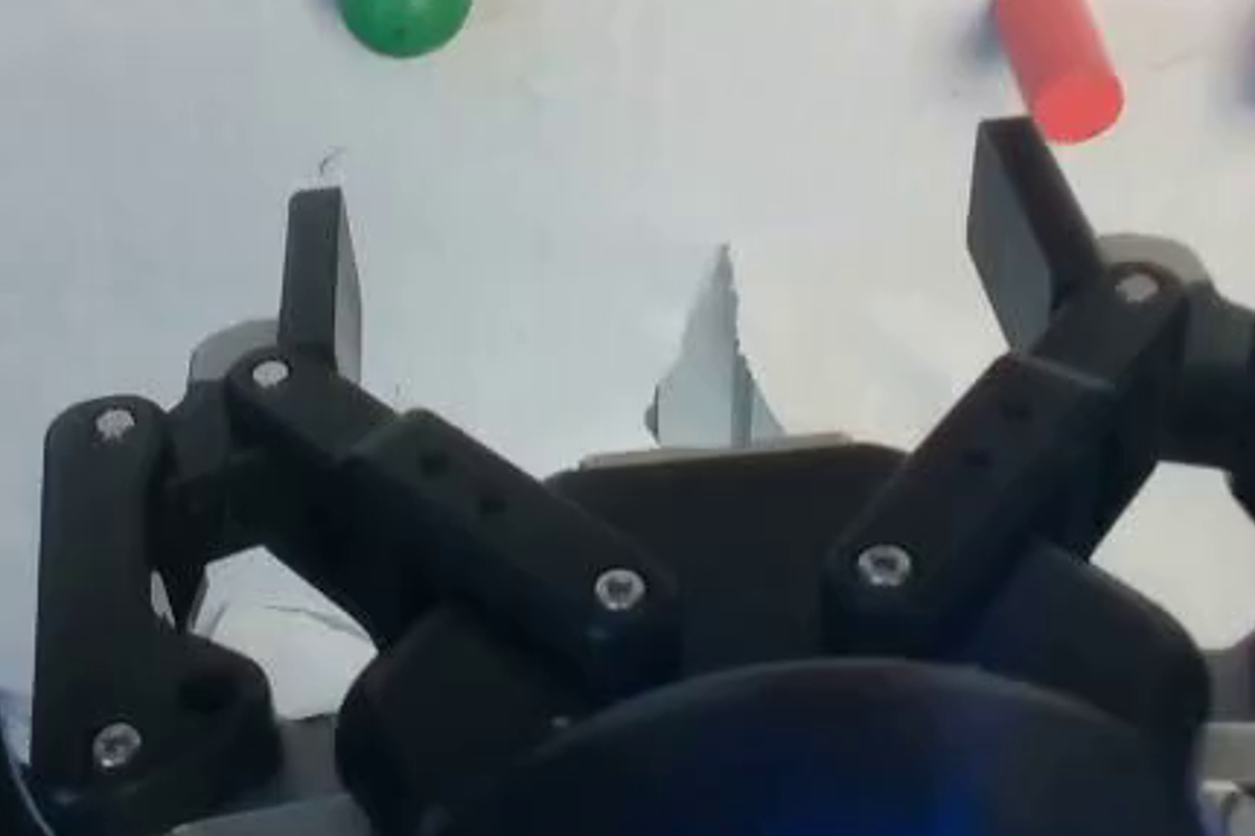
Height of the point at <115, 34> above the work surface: 0 centimeters
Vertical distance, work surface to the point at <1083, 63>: 5 centimeters
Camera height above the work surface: 52 centimeters
